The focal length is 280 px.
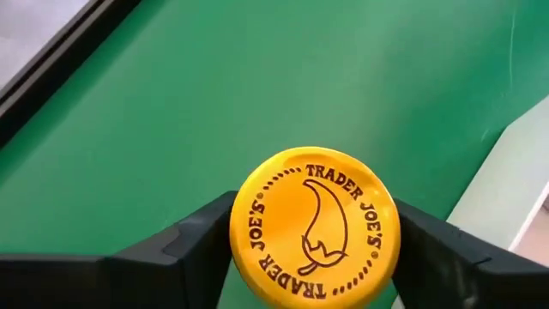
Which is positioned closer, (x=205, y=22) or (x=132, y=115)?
(x=132, y=115)

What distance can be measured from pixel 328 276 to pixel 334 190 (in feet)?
0.078

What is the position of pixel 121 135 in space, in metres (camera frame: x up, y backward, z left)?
(0.017, -0.213, 0.120)

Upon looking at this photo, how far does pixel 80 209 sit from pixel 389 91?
241 mm

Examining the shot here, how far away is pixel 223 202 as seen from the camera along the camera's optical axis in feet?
0.304

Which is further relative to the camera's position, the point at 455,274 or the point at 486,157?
the point at 486,157

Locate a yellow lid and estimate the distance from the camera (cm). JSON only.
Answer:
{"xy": [313, 232], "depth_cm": 7.8}

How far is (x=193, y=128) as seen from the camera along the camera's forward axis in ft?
0.686

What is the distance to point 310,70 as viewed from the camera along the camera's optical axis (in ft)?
0.705

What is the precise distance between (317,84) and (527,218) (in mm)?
148

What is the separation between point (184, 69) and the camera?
22.5 centimetres

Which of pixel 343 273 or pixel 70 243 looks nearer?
pixel 343 273

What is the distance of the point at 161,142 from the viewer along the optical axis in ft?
0.682

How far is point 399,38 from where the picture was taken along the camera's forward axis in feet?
0.712

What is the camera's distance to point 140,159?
205mm

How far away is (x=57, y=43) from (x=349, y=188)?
0.867ft

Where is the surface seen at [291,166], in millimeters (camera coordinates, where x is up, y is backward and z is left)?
(-3, -85, -4)

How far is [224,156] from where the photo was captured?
0.657ft
